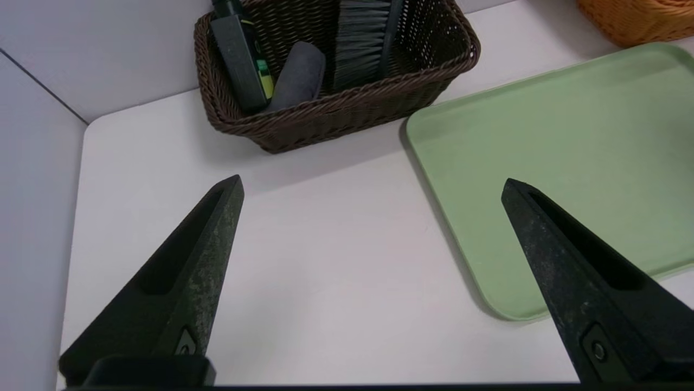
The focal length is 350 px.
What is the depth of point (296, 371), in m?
0.330
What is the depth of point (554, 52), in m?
0.483
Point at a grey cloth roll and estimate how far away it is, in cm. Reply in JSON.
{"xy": [297, 86], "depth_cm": 42.0}
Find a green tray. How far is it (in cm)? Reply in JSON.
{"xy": [582, 131], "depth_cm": 41.6}
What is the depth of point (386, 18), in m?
0.404
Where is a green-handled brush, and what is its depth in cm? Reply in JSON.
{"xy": [370, 17], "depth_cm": 40.0}
